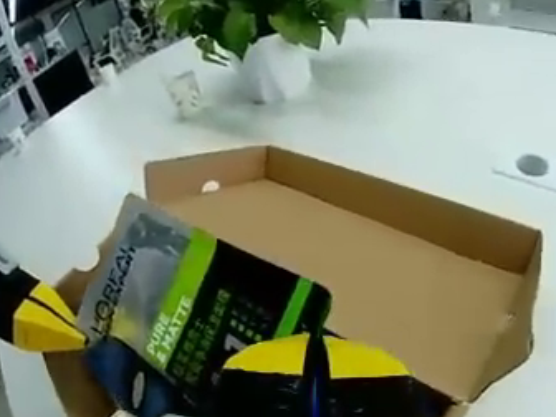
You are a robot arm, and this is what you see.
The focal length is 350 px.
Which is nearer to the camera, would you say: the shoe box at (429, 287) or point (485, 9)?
the shoe box at (429, 287)

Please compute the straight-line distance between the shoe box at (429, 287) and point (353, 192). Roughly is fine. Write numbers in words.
thirteen centimetres

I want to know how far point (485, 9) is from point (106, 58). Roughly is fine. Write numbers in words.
four hundred sixty-four centimetres

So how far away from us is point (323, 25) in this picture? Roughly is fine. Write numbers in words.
fifty-two centimetres

